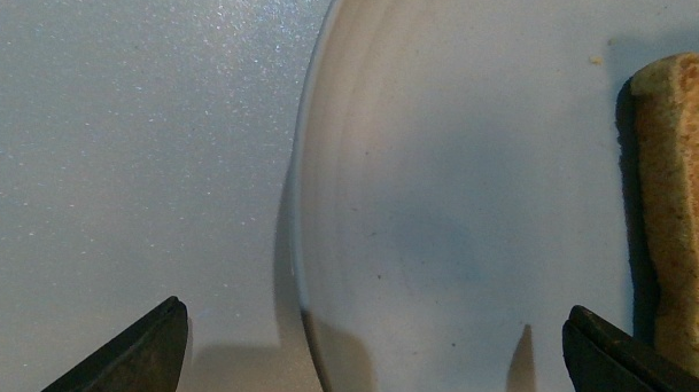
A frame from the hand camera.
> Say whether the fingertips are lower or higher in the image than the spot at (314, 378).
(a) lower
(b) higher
(b) higher
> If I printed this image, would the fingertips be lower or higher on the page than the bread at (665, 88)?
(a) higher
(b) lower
(b) lower
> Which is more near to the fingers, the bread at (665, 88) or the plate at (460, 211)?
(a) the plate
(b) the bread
(a) the plate
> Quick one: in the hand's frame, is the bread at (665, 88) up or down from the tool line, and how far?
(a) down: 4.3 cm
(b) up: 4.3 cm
(b) up: 4.3 cm
